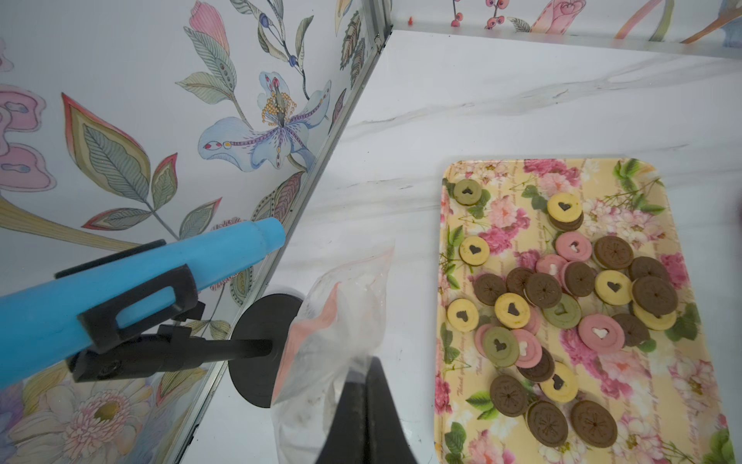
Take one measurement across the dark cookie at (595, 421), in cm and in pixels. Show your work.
Physical span ≈ 3.1 cm
Opposite edges: (580, 437), (607, 410)
Apparent span = sqrt((607 - 580)^2 + (437 - 410)^2) = 38 px
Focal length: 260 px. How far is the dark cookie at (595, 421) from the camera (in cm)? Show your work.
Depth = focal length * physical span / apparent span = 260 * 3.1 / 38 = 21.2 cm
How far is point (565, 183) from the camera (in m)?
0.289
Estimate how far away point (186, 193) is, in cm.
28.3
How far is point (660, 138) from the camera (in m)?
0.285
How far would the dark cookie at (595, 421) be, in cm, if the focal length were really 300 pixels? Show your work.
Depth = focal length * physical span / apparent span = 300 * 3.1 / 38 = 24.5 cm
